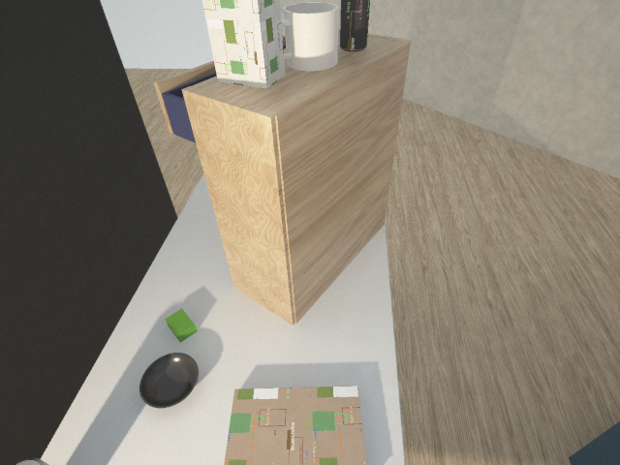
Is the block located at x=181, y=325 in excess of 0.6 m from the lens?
Yes
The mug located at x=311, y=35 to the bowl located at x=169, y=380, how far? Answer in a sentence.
The distance from the mug located at x=311, y=35 to the bowl located at x=169, y=380 is 0.700 m.
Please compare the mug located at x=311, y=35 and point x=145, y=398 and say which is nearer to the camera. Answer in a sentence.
Comparing the mug located at x=311, y=35 and point x=145, y=398, the smaller distance from the camera belongs to the mug located at x=311, y=35.
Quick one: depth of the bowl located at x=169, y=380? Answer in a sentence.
Seen from the camera, the bowl located at x=169, y=380 lies at a depth of 0.734 m.
